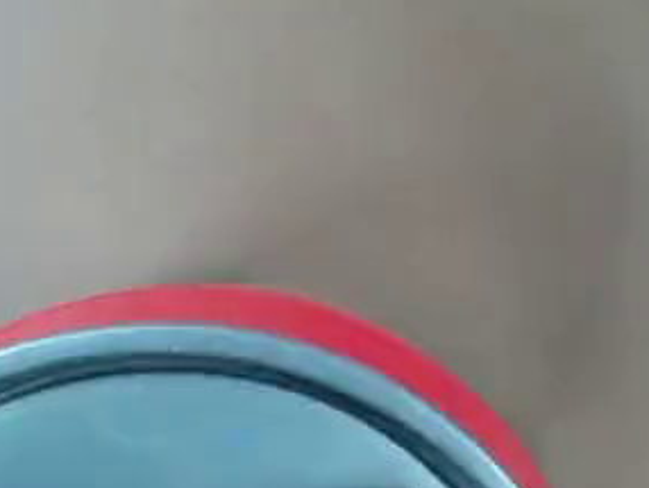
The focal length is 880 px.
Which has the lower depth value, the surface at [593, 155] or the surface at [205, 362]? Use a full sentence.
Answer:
Of the surface at [205, 362] and the surface at [593, 155], the one nearer the lens is the surface at [205, 362].
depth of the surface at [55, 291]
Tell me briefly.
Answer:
The depth of the surface at [55, 291] is 14.6 in.
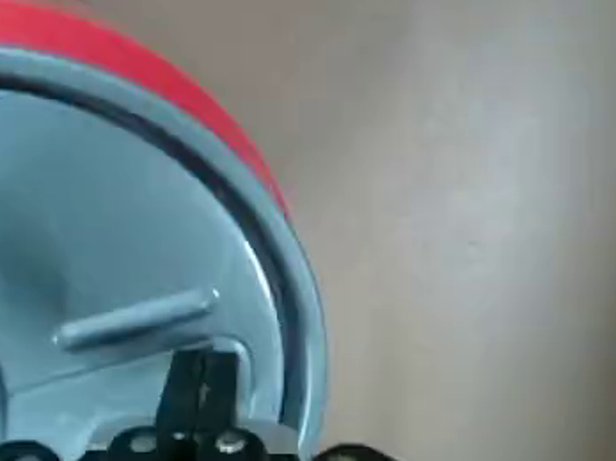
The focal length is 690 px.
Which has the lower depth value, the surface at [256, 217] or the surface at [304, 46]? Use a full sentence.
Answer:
Of the surface at [304, 46] and the surface at [256, 217], the one nearer the lens is the surface at [256, 217].
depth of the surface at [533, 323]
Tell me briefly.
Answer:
The depth of the surface at [533, 323] is 19.1 in.
